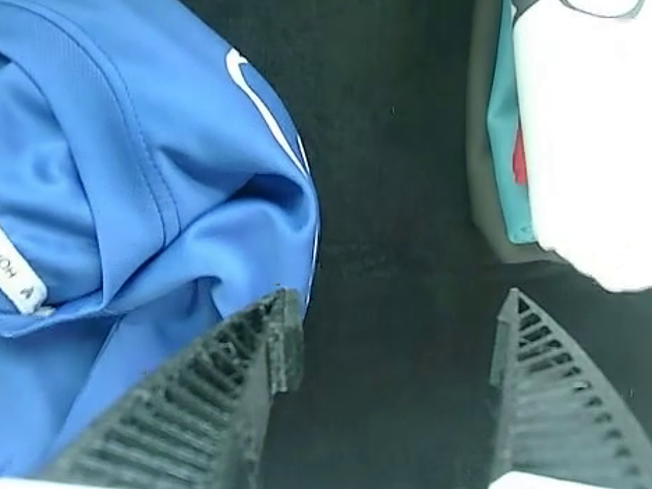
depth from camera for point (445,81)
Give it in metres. 0.259 metres
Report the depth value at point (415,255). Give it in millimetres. 263 millimetres
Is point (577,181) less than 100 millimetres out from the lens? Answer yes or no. no
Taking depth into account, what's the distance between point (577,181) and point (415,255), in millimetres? 89 millimetres
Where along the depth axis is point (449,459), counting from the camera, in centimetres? 26.8 centimetres
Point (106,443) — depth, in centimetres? 8.9 centimetres
